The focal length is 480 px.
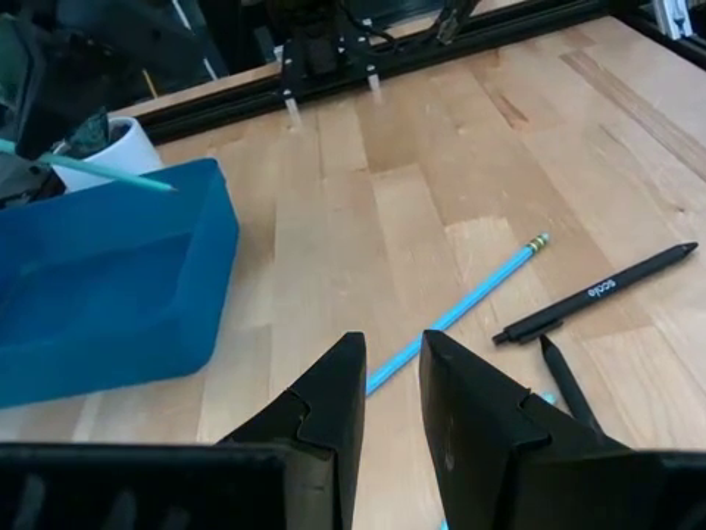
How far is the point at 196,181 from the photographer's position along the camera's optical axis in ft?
1.43

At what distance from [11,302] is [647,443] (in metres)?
0.52

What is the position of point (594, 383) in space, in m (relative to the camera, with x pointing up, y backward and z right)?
(-0.065, -0.257, 0.132)

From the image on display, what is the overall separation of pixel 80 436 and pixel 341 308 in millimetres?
198

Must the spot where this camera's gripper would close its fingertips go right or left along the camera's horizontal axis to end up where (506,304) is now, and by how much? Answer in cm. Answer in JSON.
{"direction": "right", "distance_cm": 9.0}

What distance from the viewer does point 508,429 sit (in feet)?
0.20

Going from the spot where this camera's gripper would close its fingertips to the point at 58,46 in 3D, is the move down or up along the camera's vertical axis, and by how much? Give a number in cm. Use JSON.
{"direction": "up", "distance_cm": 14.0}

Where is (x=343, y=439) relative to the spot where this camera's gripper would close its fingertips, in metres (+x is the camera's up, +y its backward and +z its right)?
(-0.002, 0.049, -0.011)

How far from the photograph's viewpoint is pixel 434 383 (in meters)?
0.09

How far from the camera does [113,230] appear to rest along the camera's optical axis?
460 millimetres

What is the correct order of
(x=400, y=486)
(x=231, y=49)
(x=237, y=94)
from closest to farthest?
(x=400, y=486), (x=237, y=94), (x=231, y=49)

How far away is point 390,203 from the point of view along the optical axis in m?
0.42

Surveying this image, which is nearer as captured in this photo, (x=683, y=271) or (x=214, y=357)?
(x=683, y=271)

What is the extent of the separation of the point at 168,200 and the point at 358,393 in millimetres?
417

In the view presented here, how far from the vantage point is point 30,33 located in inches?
10.65

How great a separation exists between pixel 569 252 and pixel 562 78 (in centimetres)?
26.3

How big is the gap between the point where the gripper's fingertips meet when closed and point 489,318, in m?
0.21

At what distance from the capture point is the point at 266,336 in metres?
0.34

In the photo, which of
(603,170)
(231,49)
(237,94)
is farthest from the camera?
(231,49)

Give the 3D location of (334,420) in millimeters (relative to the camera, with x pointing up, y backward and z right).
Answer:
(-21, -64, -2)

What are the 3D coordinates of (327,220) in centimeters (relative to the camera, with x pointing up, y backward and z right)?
(4.0, -42.3, -2.3)

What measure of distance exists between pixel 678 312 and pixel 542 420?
266 millimetres

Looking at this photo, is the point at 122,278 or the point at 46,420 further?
the point at 122,278

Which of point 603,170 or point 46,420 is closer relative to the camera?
point 46,420

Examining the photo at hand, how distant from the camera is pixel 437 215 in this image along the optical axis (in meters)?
0.39

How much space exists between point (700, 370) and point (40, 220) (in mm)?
529

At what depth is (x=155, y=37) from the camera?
24.0 centimetres
